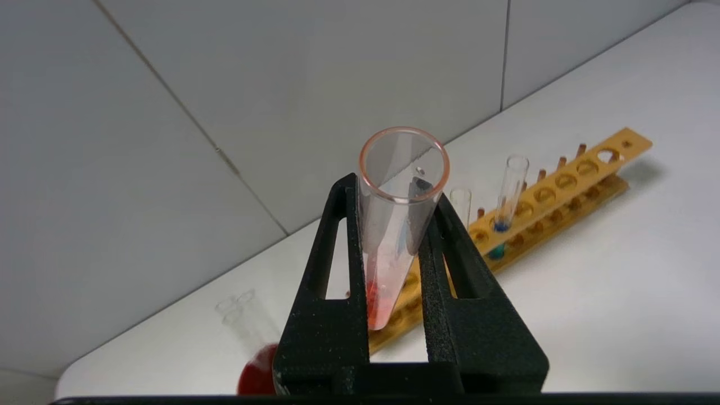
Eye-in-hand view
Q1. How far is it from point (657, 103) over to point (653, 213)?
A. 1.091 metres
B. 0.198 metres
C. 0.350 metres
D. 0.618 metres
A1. B

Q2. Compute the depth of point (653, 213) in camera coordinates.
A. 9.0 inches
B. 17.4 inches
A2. B

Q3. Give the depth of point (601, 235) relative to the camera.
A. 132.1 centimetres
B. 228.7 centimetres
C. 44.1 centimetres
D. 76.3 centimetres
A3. C

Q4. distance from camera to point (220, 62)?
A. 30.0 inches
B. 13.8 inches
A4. B

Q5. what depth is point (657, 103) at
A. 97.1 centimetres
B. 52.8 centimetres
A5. B

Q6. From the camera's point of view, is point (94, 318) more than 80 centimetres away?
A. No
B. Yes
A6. A

